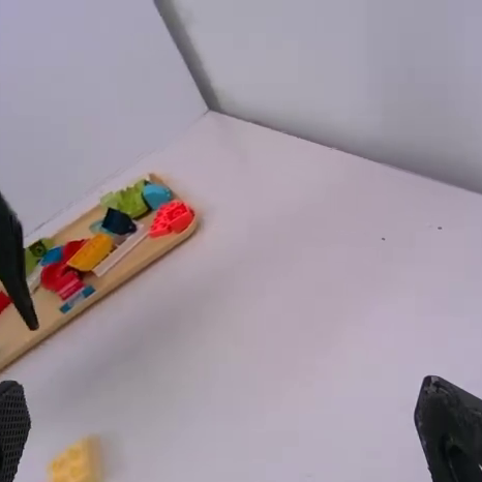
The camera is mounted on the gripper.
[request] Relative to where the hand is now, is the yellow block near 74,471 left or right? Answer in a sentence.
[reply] Relative to my fingers, the yellow block near 74,471 is on my left.
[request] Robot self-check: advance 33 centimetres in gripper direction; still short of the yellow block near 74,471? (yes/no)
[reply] No.
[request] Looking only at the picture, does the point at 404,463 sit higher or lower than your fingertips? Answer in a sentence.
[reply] In the picture, the point at 404,463 appears lower than the fingertips.
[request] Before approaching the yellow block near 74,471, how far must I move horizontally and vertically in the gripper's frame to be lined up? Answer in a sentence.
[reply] In the gripper's frame, pointing the fingers straight at the yellow block near 74,471 calls for a shift of 11.4 centimetres left and 22.2 centimetres down.
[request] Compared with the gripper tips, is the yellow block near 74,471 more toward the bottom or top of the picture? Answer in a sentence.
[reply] The yellow block near 74,471 is closer to the bottom edge than the gripper tips.
